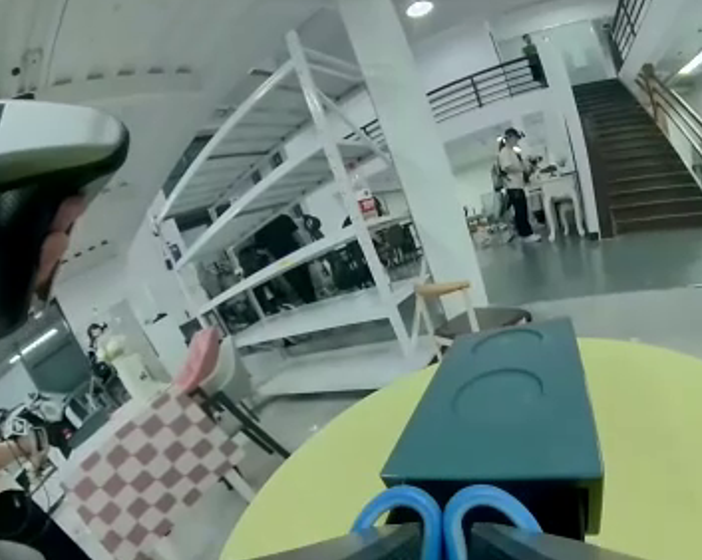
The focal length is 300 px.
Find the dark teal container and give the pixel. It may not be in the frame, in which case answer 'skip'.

[498, 408]

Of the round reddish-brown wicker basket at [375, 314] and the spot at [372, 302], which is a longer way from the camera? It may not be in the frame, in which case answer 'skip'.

skip

